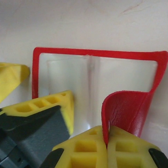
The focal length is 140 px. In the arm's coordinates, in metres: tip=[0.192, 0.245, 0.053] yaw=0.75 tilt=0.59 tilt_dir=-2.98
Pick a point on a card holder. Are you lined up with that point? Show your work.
Card holder: pixel (98, 75)
Going straight down, the gripper lands at: (117, 123)
Offset right in the picture ≈ -0.032 m
Offset up in the picture ≈ 0.034 m
Picture right, in the arm's axes = (cos(yaw), sin(yaw)) = (cos(0.75), sin(0.75)) = (0.732, 0.682)
Picture up, in the arm's axes = (-sin(yaw), cos(yaw)) = (-0.682, 0.732)
Move = offset right × picture right + offset up × picture up = -0.032 × (0.732, 0.682) + 0.034 × (-0.682, 0.732) = (-0.047, 0.003) m
Target = tip + move = (0.192, 0.245) + (-0.047, 0.003) = (0.145, 0.248) m
Distance to move = √((-0.047)² + 0.003²) = 0.047 m
Lined up (within 0.02 m)? 0.047 ≥ 0.02, so no
